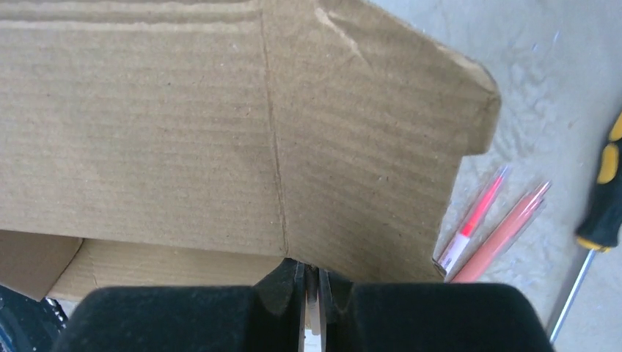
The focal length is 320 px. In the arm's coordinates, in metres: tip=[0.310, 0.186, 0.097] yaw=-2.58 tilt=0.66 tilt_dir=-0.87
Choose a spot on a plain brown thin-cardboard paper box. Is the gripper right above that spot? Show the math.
Plain brown thin-cardboard paper box: at (243, 128)
Going straight down, the gripper lands at: (326, 198)
Gap right in the picture ≈ -0.011 m
Gap up in the picture ≈ 0.050 m
Picture right, in the arm's axes = (cos(yaw), sin(yaw)) = (cos(-2.58), sin(-2.58)) = (-0.846, -0.533)
Picture up, in the arm's axes = (-sin(yaw), cos(yaw)) = (0.533, -0.846)
Move = gap right · picture right + gap up · picture up = -0.011 · (-0.846, -0.533) + 0.050 · (0.533, -0.846) = (0.036, -0.036) m
Goal = tip + move = (0.310, 0.186) + (0.036, -0.036) = (0.346, 0.150) m
Distance to move = √(0.036² + (-0.036)²) = 0.051 m
Lined up (within 0.02 m)? 0.051 ≥ 0.02, so no
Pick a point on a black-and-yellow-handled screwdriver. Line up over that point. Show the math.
Black-and-yellow-handled screwdriver: at (597, 231)
Going straight down, the gripper lands at: (326, 198)
Gap right in the picture ≈ 0.169 m
Gap up in the picture ≈ -0.013 m
Picture right, in the arm's axes = (cos(yaw), sin(yaw)) = (cos(-2.58), sin(-2.58)) = (-0.846, -0.533)
Picture up, in the arm's axes = (-sin(yaw), cos(yaw)) = (0.533, -0.846)
Move = gap right · picture right + gap up · picture up = 0.169 · (-0.846, -0.533) + (-0.013) · (0.533, -0.846) = (-0.150, -0.079) m
Goal = tip + move = (0.310, 0.186) + (-0.150, -0.079) = (0.160, 0.107) m
Distance to move = √((-0.150)² + (-0.079)²) = 0.170 m
Lined up to begin with (within 0.02 m)? 0.170 ≥ 0.02, so no
